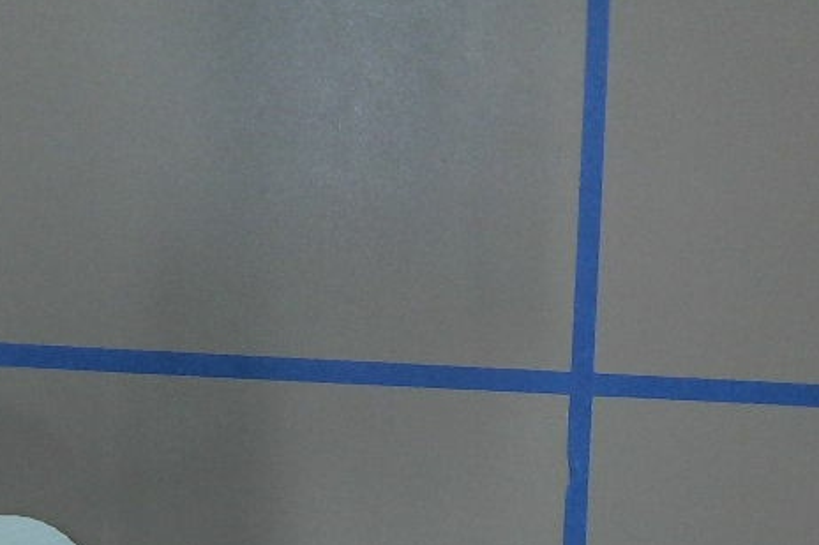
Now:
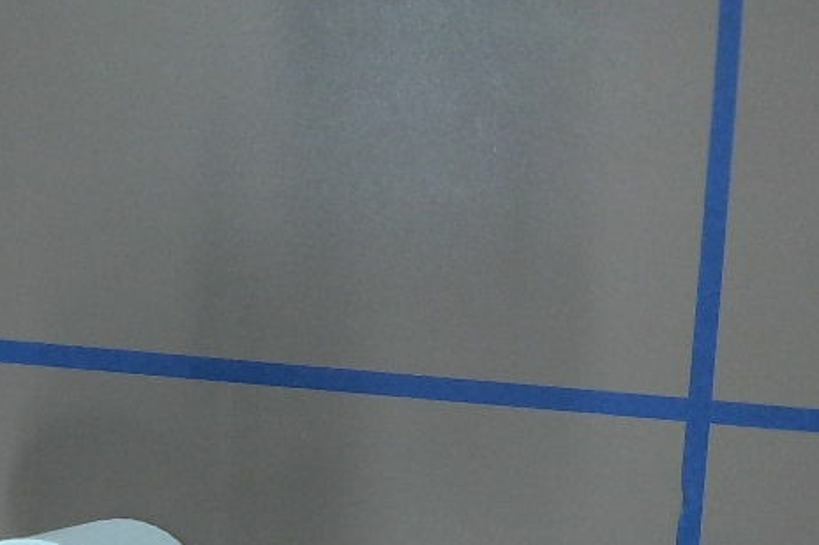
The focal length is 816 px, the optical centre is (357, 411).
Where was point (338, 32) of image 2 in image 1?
[214, 19]
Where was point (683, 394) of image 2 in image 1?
[566, 368]
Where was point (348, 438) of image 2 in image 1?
[238, 423]
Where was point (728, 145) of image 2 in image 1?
[599, 126]
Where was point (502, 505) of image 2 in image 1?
[394, 484]
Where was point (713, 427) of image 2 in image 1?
[596, 399]
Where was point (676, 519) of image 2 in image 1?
[564, 491]
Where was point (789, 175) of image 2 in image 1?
[659, 153]
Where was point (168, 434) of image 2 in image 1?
[53, 426]
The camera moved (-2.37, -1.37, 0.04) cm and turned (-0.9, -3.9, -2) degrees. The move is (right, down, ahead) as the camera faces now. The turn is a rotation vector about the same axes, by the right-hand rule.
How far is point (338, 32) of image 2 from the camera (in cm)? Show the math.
In image 1: (214, 19)
Lens distortion: small
Corrected for the turn = (214, 19) rotated by (0.9, 3.9, 2) degrees = (284, 3)
Disparity in x = 284 - 338 = -54 px
Pixels from centre = 284 - 357 = -73 px
Depth = (focal length × move right - pixels from centre × move ahead) / disparity = (816 × (-2.37) - (-73) × 0.04) / (-54) = (-1933.92 - (-2.92)) / (-54) = -1931 / (-54) = 35.8 cm
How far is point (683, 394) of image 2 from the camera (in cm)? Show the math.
In image 1: (566, 368)
Lens distortion: small
Corrected for the turn = (566, 368) rotated by (0.9, 3.9, 2) degrees = (628, 363)
Disparity in x = 628 - 683 = -55 px
Pixels from centre = 628 - 357 = 271 px
Depth = (focal length × move right - pixels from centre × move ahead) / disparity = (816 × (-2.37) - 271 × 0.04) / (-55) = (-1933.92 - 10.84) / (-55) = -1944.76 / (-55) = 35.4 cm
